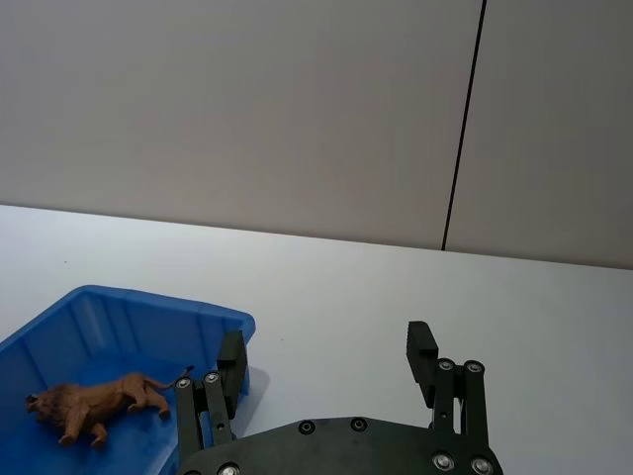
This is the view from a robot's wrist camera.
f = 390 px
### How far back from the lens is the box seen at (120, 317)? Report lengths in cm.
The depth is 35.8 centimeters.

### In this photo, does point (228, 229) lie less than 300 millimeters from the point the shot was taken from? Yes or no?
No.

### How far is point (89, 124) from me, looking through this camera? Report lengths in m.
Depth: 0.581 meters.

